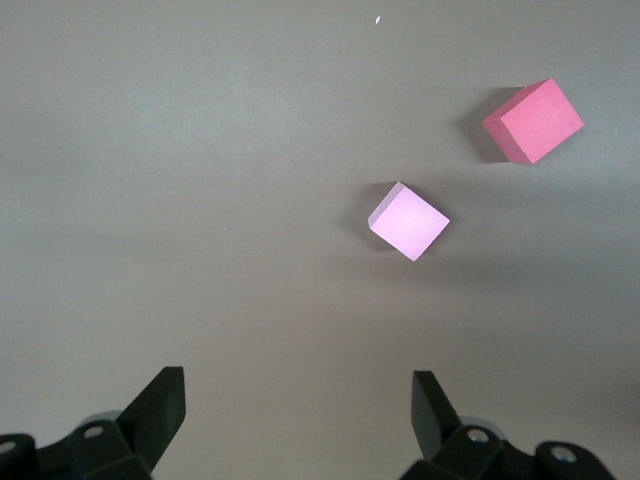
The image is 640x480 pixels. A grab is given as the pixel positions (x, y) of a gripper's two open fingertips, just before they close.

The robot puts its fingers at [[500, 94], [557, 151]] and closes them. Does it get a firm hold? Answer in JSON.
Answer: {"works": true}

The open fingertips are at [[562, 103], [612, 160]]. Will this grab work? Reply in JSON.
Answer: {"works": false, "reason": "finger_hits_object"}

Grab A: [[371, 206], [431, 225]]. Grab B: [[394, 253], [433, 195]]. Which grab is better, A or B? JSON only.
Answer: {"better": "B", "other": "finger_hits_object"}

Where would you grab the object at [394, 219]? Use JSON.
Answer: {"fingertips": [[378, 242], [442, 200]]}

